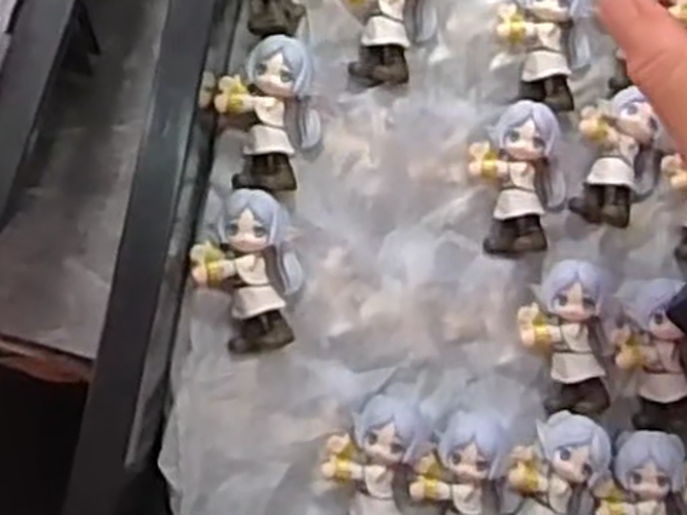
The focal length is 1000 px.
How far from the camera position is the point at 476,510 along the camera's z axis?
0.388 metres

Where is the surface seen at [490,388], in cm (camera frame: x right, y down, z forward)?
(6.2, 5.5, 41.8)

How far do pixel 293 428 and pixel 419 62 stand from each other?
0.547 feet

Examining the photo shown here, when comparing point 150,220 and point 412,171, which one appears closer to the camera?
point 150,220

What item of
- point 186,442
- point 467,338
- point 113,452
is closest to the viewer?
point 113,452

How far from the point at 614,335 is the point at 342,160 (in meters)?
0.136

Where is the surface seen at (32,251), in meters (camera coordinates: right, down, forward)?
(-0.134, -0.002, 0.443)

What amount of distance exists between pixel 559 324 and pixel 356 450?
9.7 centimetres

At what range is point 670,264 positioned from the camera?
425 mm

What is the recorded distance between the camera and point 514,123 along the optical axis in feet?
1.367

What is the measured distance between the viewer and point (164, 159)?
361 mm

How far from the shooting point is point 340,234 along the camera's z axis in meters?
0.420

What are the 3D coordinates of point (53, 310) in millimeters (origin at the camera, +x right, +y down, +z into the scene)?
(-125, 23, 441)

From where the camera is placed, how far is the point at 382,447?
38.7cm

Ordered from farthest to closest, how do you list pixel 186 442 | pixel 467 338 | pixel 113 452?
pixel 467 338 > pixel 186 442 > pixel 113 452

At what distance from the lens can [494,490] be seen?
1.325ft

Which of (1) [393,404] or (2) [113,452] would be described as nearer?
(2) [113,452]

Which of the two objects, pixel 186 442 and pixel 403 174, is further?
pixel 403 174

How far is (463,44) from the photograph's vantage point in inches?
17.47

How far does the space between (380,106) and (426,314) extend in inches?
3.61

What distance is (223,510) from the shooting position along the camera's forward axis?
15.21 inches

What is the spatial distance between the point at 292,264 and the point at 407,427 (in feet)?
0.272

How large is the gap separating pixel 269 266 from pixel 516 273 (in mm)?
104
